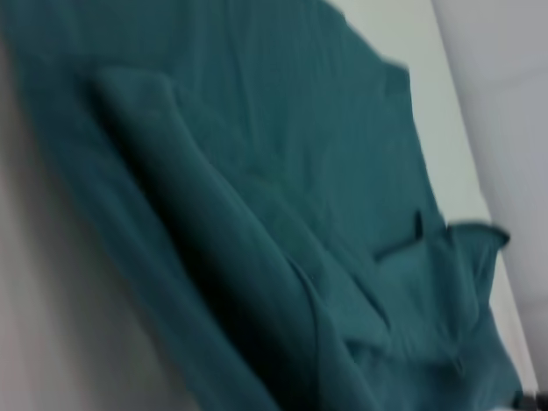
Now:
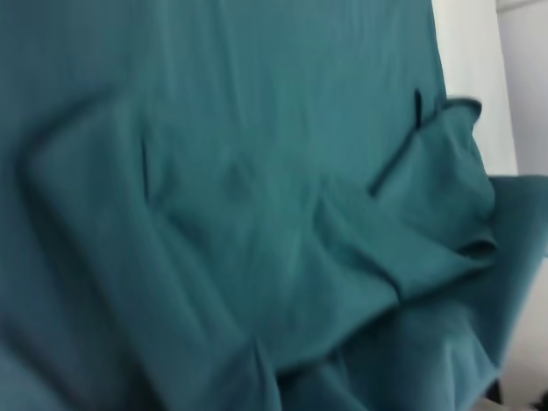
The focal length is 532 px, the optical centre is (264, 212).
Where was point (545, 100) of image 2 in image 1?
out of view
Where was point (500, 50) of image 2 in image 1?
[523, 342]
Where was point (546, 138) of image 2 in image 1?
out of view
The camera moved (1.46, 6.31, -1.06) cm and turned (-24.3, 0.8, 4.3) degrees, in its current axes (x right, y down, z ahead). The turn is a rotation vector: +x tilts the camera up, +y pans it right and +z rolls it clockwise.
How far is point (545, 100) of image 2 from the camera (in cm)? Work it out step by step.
Same point in image 1: out of view, so can't triangulate
Depth by eye ≈ 81.4 cm
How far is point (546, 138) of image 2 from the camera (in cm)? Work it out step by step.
Same point in image 1: out of view, so can't triangulate
Depth by eye ≈ 82.6 cm
